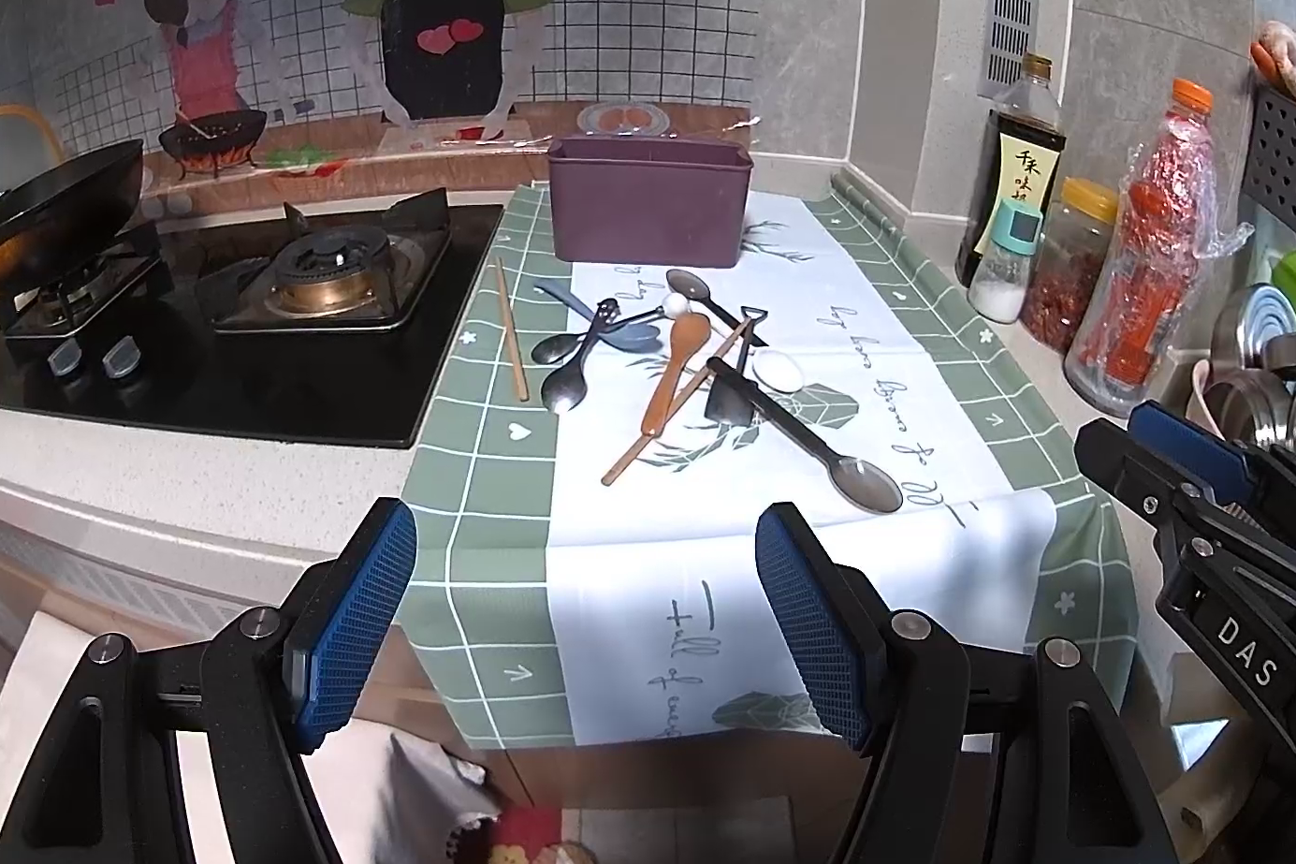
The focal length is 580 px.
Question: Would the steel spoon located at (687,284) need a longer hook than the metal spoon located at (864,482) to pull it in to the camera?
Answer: yes

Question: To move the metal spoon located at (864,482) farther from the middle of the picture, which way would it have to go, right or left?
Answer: right

